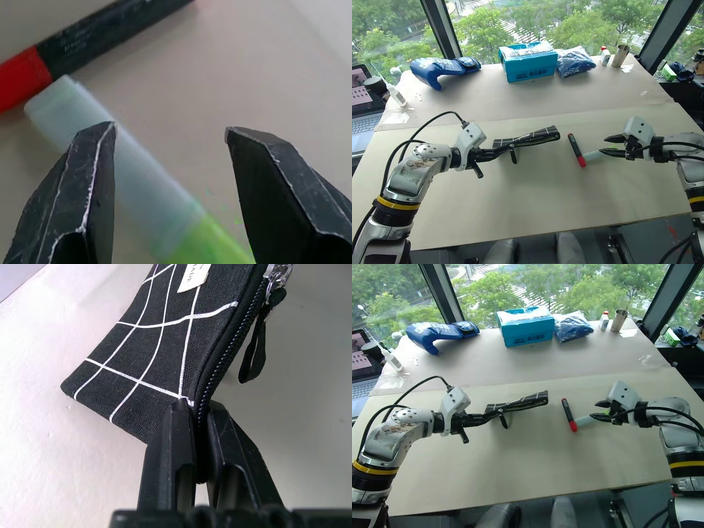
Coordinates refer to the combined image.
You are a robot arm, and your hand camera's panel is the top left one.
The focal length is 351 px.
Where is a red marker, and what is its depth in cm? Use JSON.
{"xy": [88, 39], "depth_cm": 14.0}
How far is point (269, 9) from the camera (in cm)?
17.1
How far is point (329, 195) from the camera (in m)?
0.07
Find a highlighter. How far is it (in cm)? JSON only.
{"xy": [142, 206], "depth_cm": 11.6}
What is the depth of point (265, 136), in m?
0.08
